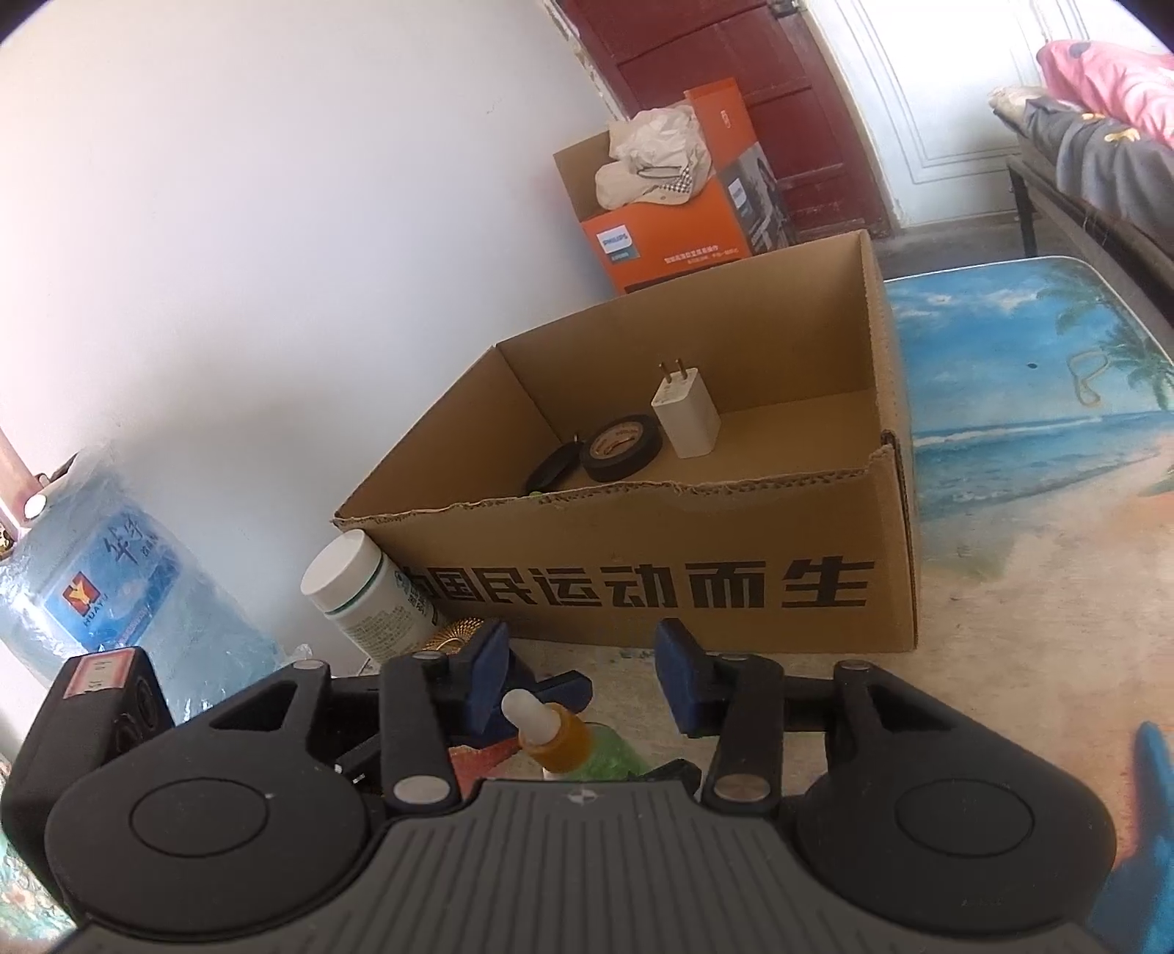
- If a loop walks image rows from top to bottom, which of the white bottle seen at (365, 594) or the black tape roll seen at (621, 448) does it hit first?
= the black tape roll
- If the wrist camera rolled 180 degrees about its lens axis, on which side of the white charger would the white bottle seen at (365, 594) appear, left or right?
= right
- If this scene were split into depth-ordered layers for compositing, would the layer for the black tape roll sit above the layer for the white bottle seen at (365, 594)?
= no
- To make 'the black tape roll is ___ the camera than the white bottle seen at (365, 594)' false, which would you put in the blank, closer to or farther from?
= closer to
- Someone named the side of the white charger that the white bottle seen at (365, 594) is on and got it wrong. Which side did they name, right or left?
= right
